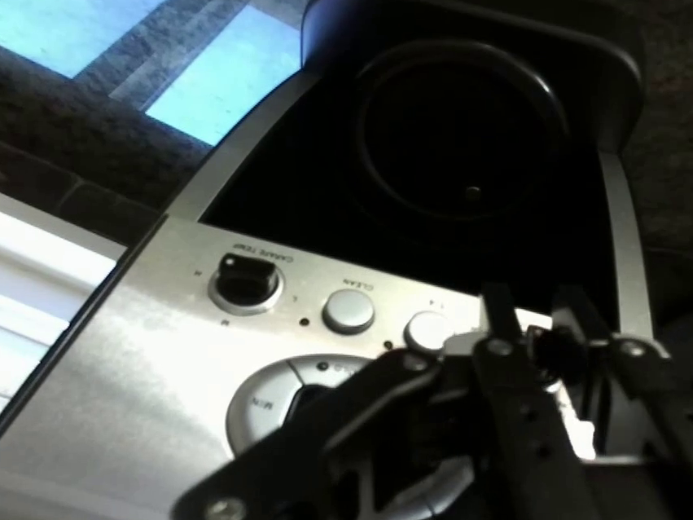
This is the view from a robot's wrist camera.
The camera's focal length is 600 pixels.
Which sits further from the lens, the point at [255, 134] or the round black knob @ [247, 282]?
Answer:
The point at [255, 134]
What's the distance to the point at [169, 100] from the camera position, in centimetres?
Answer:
Around 47.4 cm
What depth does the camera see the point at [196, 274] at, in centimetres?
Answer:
Around 17.5 cm
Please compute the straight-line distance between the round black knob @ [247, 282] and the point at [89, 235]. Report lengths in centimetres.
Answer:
Around 39.0 cm
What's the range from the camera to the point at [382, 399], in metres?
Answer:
Around 0.108 m
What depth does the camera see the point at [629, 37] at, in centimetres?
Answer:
Around 30.1 cm
